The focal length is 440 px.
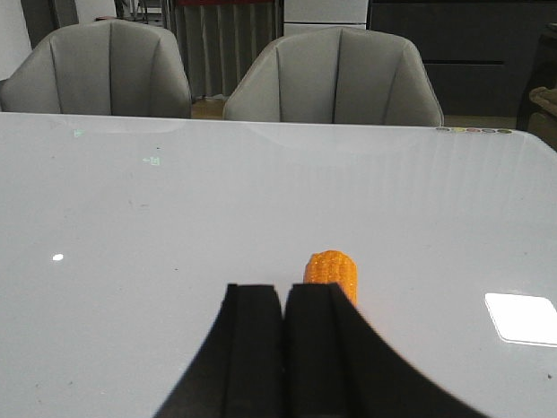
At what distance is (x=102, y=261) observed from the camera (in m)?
0.455

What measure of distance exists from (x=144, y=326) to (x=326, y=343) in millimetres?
312

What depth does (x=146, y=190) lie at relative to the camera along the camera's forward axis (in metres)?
0.607

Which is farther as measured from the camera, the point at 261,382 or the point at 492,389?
the point at 492,389

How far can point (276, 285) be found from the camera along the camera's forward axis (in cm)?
42.0

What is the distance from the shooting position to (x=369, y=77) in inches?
40.00

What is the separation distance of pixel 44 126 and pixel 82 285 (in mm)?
583

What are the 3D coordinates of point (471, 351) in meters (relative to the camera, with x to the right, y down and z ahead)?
(0.149, 0.110, 0.349)

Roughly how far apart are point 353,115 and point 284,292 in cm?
71.8

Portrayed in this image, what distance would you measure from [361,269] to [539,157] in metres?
0.471

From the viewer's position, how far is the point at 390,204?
0.574 metres

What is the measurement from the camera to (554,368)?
1.095 feet

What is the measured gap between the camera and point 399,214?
54.8 centimetres

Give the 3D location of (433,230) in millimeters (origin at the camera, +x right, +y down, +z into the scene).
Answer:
(179, 25, 513)

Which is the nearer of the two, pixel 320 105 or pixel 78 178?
pixel 78 178

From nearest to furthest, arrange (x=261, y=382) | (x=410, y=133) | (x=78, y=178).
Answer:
(x=261, y=382) < (x=78, y=178) < (x=410, y=133)

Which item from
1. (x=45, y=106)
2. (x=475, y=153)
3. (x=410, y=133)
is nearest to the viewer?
(x=475, y=153)

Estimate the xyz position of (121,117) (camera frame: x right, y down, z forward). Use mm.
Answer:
(-329, -191, 925)

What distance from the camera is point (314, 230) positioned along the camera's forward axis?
0.512m

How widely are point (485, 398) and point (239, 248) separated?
0.264 meters

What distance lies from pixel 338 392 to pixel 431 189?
57.4cm

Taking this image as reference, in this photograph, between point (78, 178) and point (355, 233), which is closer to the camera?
point (355, 233)

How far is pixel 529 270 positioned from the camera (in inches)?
17.50
